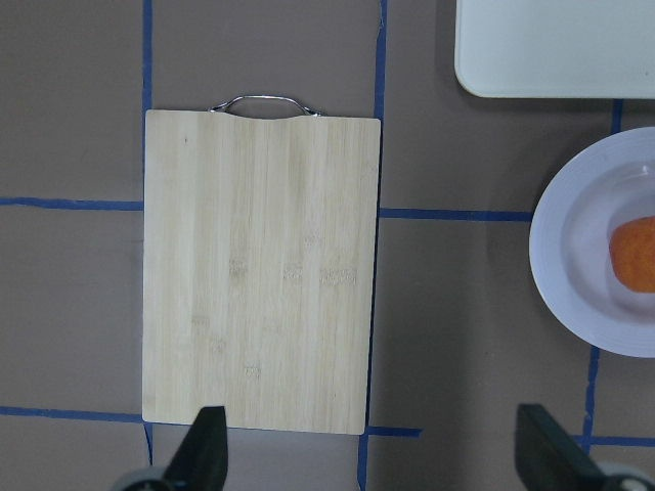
> What left-right and up-down translation of the end effector aligns it with the plate located at (604, 189), leaving depth alone (meters)?
0.253 m to the right and 0.079 m up.
